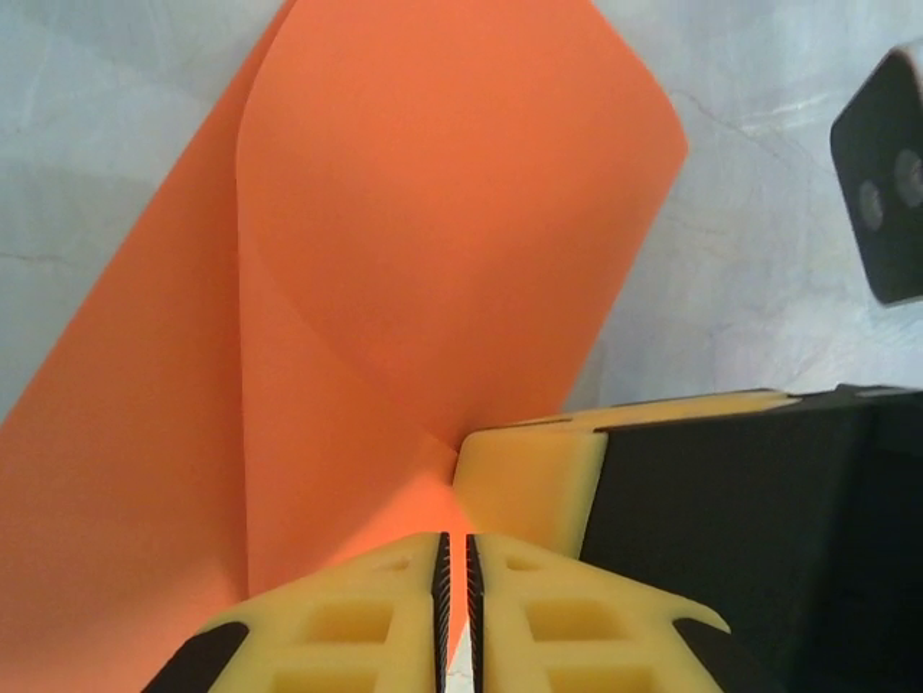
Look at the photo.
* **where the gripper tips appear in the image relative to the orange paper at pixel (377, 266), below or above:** below
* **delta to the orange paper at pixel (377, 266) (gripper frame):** left 1 cm, up 4 cm and forward 3 cm
